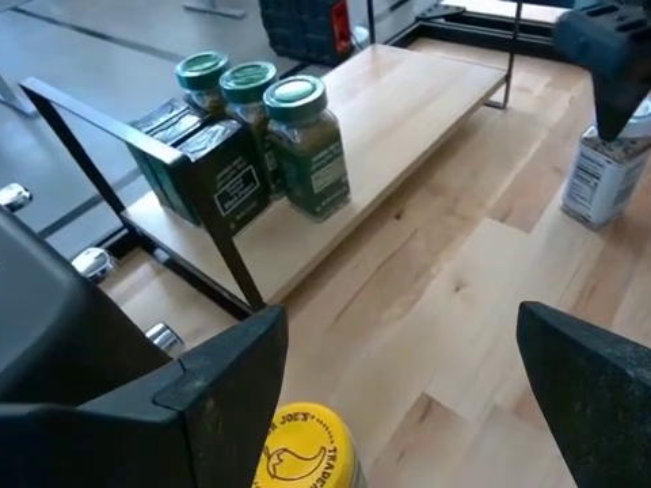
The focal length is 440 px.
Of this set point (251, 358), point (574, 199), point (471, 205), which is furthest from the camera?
point (471, 205)

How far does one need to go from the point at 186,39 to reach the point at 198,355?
3.577 metres

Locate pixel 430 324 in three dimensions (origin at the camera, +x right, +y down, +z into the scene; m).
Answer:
(0.084, 0.064, 0.343)

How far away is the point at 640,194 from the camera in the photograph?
1.293 ft

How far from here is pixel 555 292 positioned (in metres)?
0.341

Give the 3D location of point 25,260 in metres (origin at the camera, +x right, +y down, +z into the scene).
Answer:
(-0.138, 0.008, 0.211)

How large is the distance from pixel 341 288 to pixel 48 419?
34.8 centimetres

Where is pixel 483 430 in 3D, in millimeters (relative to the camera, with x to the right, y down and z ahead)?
(105, 124, 282)

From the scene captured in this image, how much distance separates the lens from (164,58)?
3.011 m

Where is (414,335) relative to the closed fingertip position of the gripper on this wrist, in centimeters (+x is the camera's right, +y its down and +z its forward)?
(5.2, 5.2, 23.1)

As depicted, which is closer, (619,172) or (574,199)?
(619,172)

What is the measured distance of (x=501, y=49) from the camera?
2.074ft

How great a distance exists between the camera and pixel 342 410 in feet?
1.017

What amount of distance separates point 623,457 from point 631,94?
10.96 inches

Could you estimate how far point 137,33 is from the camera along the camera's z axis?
135.00 inches

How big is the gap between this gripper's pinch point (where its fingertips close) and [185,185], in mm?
163

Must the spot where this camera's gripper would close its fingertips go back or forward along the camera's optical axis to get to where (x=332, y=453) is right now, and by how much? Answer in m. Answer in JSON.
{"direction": "forward", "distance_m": 0.076}

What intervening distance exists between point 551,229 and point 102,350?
36.1 centimetres

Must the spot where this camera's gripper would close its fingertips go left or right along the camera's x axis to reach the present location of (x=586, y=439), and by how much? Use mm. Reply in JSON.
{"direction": "right", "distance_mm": 29}

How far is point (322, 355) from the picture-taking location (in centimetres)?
34.3

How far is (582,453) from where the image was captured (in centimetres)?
7.6

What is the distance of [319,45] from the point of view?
2.673m

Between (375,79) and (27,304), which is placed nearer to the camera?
(27,304)

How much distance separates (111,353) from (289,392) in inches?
5.91

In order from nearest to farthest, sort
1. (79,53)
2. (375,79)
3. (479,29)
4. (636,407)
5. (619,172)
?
(636,407)
(619,172)
(375,79)
(479,29)
(79,53)

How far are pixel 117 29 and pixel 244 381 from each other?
420.3cm
